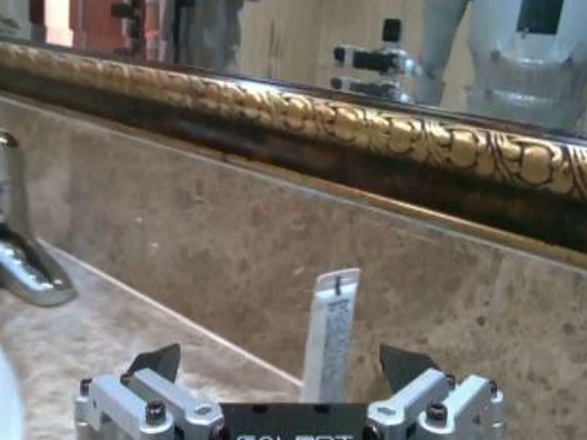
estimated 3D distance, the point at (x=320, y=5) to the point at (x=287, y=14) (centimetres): 46.7
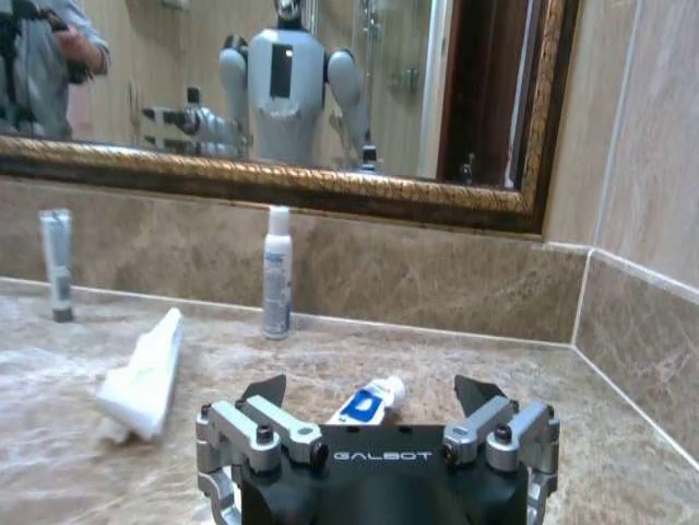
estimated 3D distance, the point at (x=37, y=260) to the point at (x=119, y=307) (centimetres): 18.3
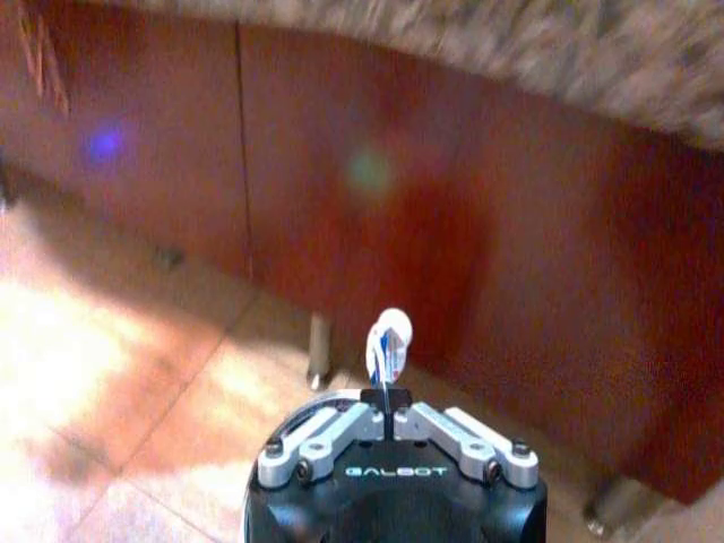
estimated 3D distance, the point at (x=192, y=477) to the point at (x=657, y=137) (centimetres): 76.8
